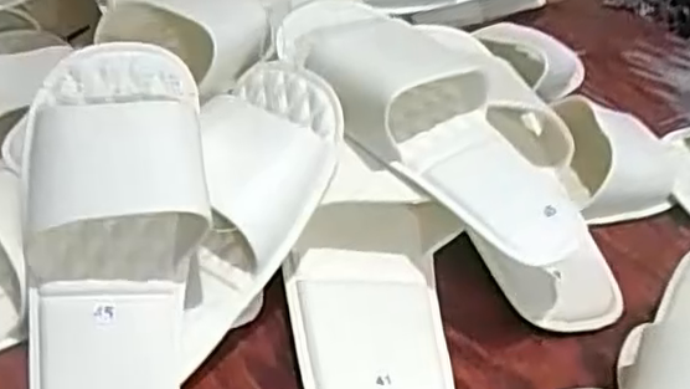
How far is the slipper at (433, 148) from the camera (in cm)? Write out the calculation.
Edges: (287, 16), (583, 239)
Physical span parallel to the image plane ≈ 22.7 cm
Span in pixels = √((583 − 287)² + (239 − 16)²) = 371 px
Focal length ≈ 790 px
Distance = focal length × physical span / span in pixels = 790 × 22.7 / 371 = 48.3 cm
